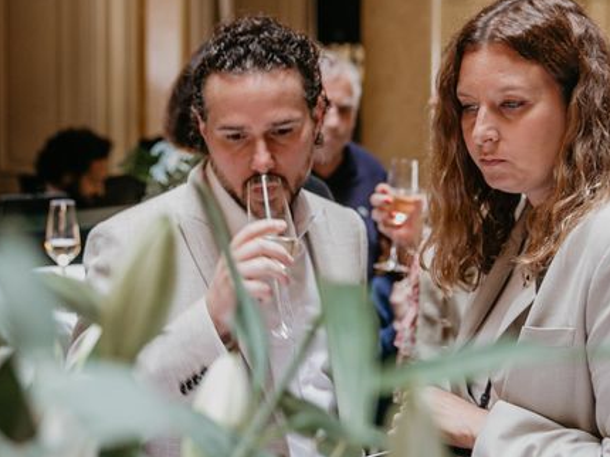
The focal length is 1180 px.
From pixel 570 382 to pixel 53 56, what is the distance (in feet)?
22.5

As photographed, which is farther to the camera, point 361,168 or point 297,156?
point 361,168

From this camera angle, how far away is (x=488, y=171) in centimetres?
164

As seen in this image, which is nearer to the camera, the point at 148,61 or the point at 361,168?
the point at 361,168

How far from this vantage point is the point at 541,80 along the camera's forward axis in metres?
1.61

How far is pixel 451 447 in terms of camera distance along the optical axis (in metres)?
1.68

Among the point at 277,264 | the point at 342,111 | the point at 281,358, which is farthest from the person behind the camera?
the point at 342,111

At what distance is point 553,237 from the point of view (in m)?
1.55

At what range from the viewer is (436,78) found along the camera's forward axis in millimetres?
1834

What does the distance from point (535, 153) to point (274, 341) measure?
466mm

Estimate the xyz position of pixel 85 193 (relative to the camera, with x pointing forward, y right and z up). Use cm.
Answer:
(604, -112, 18)

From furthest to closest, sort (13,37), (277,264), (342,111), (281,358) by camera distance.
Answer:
(13,37) → (342,111) → (281,358) → (277,264)

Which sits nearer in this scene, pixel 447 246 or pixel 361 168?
pixel 447 246

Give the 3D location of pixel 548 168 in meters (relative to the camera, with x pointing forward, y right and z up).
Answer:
(1.63, 0.34, 0.08)

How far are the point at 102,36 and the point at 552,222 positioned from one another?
6536 mm

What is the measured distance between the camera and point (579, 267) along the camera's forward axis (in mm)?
1472

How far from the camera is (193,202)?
1.91 metres

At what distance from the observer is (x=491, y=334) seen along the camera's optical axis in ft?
5.61

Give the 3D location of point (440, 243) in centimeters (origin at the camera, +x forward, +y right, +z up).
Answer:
(191, 22, -2)

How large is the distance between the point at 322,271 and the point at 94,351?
4.47 feet

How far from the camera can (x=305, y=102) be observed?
189 cm

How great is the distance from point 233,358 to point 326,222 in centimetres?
141

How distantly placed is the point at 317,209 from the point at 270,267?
644mm
